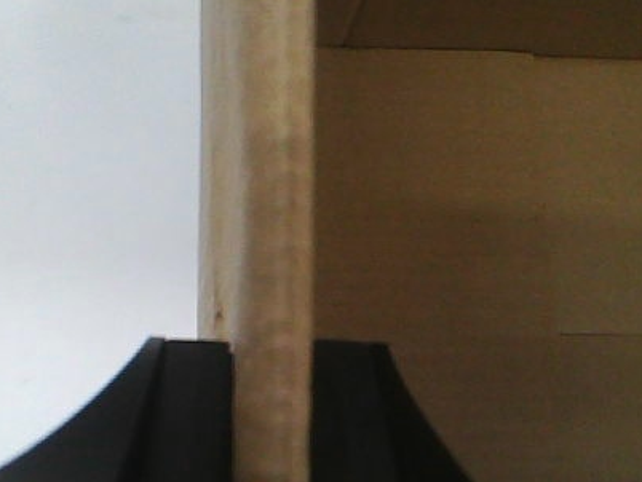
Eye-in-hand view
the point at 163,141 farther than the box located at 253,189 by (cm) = 53
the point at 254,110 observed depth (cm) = 9
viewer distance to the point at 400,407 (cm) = 10
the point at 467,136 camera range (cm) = 35
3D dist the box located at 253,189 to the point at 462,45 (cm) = 29
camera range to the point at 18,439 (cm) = 43
